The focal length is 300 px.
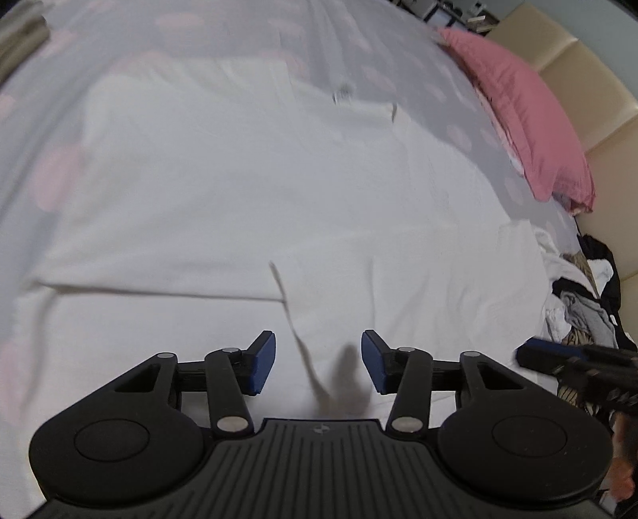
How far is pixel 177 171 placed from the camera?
0.620ft

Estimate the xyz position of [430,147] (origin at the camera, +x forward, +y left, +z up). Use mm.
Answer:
(373, -156, 172)

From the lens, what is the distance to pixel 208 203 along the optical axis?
0.624ft

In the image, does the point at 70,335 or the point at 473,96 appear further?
the point at 473,96

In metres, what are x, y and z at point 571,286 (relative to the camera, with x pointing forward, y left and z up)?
(0.369, -0.424, -0.028)

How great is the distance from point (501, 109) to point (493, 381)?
861 mm

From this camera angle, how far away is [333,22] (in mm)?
450

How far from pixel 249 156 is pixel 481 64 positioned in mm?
917

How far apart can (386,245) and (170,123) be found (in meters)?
0.21

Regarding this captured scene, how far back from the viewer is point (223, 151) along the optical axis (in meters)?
0.21

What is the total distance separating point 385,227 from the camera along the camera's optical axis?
0.860 feet

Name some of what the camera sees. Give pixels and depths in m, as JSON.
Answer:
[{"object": "white garment", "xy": [247, 192], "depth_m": 0.207}, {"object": "pink pillow", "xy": [522, 107], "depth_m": 0.589}]

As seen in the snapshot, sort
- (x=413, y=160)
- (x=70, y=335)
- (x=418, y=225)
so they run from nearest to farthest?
(x=70, y=335) < (x=418, y=225) < (x=413, y=160)

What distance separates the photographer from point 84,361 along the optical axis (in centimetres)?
11.8

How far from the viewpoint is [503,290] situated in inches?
12.88

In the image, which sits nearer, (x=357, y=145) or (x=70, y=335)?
(x=70, y=335)

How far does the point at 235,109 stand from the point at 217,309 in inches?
7.31

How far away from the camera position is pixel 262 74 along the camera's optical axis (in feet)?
0.90
